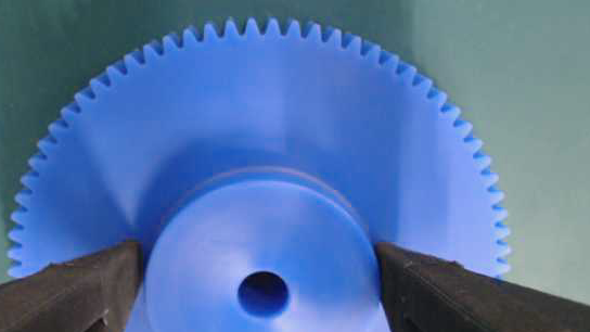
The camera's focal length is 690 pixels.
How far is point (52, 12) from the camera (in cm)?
16.5
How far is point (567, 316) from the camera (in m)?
0.103
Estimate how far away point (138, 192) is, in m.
0.162
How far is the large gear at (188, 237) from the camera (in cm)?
16.9
